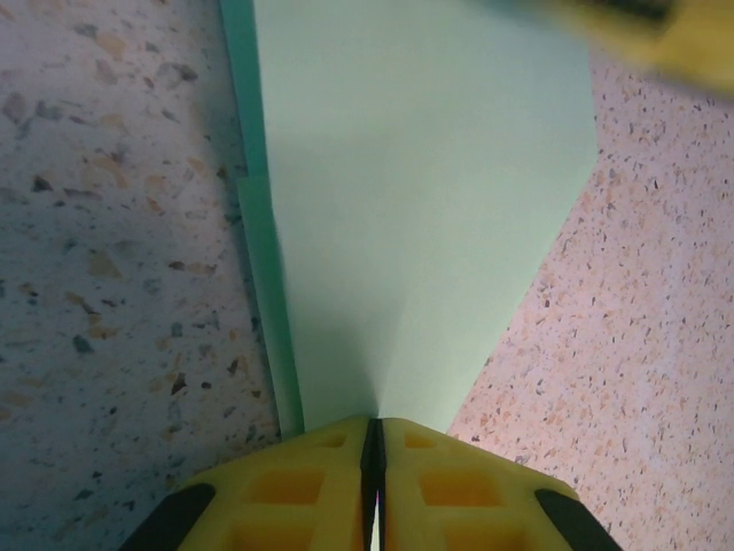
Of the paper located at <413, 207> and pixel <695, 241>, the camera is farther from pixel <695, 241>.
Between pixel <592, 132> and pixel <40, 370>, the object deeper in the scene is pixel <592, 132>.
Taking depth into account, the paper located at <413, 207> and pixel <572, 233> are 6 centimetres apart.
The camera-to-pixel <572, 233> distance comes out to 12 centimetres.
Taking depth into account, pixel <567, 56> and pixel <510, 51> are 2 centimetres apart.
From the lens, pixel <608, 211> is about 13 centimetres away.
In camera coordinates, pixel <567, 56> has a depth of 11 centimetres.
